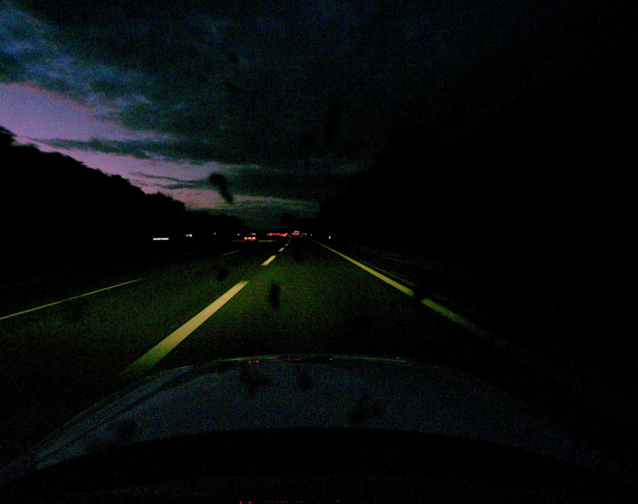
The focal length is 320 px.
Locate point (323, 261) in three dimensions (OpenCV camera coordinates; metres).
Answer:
(0.25, 0.50, 17.31)

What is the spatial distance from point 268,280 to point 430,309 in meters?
5.61

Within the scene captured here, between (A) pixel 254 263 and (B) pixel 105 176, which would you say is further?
(B) pixel 105 176

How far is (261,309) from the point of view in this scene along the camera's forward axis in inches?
257

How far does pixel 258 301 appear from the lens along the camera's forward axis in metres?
7.31

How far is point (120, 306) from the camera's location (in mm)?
6830

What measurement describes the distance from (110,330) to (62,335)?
0.68m

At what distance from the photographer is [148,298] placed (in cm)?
776

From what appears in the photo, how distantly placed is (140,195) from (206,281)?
7878 cm

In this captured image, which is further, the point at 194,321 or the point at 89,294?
the point at 89,294

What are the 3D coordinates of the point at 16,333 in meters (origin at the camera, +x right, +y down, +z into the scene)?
(-4.88, 1.30, 5.05)

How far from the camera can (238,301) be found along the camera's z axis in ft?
24.2

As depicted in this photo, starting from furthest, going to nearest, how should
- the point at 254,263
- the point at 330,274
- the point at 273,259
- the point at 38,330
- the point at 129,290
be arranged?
the point at 273,259 → the point at 254,263 → the point at 330,274 → the point at 129,290 → the point at 38,330

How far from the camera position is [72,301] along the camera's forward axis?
7.53 m

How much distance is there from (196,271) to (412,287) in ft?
29.1

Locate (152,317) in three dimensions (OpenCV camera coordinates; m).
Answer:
(-3.11, 1.21, 5.97)

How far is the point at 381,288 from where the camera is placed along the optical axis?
885 centimetres

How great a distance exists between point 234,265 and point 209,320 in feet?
33.3

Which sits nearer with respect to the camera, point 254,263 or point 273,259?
point 254,263

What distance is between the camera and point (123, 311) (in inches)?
256

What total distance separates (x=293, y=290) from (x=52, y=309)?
5373 mm

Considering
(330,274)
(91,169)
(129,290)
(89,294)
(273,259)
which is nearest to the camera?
(89,294)

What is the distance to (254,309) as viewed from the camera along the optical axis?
6542mm
